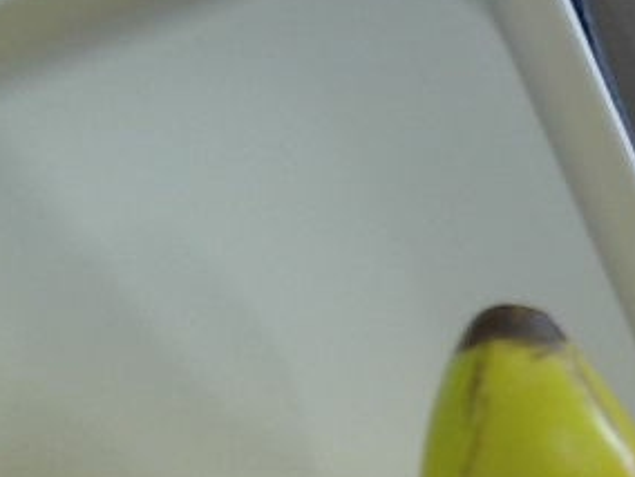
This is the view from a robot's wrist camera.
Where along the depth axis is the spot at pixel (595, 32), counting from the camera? 19.3 centimeters
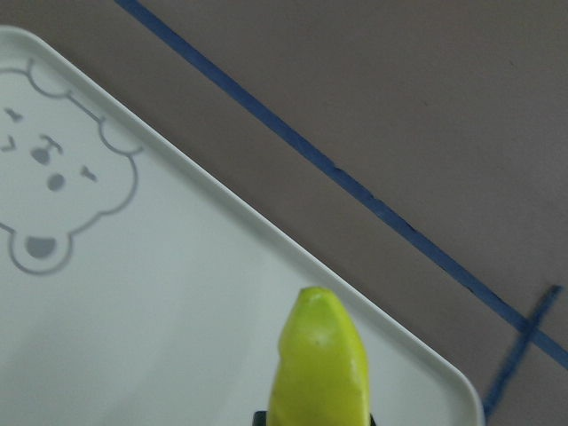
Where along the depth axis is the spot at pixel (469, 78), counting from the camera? 29.7 centimeters
